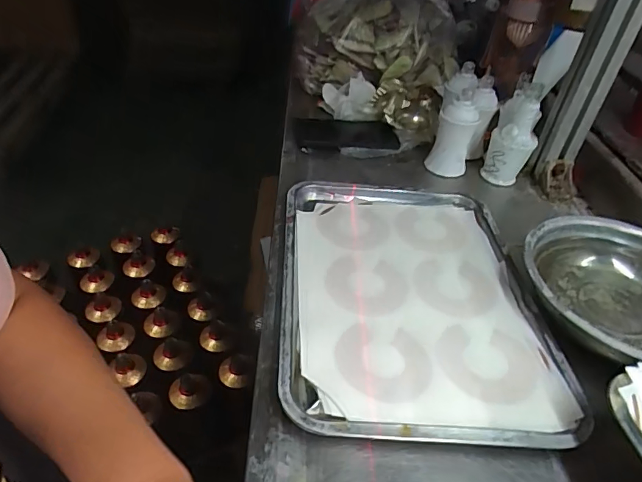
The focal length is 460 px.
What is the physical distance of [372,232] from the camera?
1.830ft

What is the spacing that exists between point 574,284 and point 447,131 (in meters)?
0.265

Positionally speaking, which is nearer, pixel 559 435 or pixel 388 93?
pixel 559 435

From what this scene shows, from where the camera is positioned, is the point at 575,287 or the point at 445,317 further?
the point at 575,287

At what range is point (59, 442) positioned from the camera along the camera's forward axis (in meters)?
0.266

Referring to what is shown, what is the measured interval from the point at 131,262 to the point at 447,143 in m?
0.813

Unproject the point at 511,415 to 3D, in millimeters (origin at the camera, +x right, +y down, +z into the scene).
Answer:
(156, 143, 389)

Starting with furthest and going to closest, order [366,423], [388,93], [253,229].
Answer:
[253,229] → [388,93] → [366,423]

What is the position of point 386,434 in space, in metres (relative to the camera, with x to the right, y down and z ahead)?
(0.050, 0.148, 0.355)

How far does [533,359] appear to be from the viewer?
43.6cm

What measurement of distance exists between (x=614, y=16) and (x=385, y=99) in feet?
1.084

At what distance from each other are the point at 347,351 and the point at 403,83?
561mm

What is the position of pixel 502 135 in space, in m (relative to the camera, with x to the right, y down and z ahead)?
(0.253, -0.148, 0.664)

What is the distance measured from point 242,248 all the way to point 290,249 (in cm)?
103.7

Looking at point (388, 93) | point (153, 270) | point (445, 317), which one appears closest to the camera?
point (445, 317)

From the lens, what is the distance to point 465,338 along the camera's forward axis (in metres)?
0.451

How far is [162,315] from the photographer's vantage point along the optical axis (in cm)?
96.0

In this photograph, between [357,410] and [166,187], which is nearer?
[357,410]

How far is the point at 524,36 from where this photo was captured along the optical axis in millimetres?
726

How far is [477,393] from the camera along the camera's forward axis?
0.405 meters

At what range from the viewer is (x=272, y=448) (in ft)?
1.138

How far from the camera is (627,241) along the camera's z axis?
0.548 m

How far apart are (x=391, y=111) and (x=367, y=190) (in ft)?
0.714
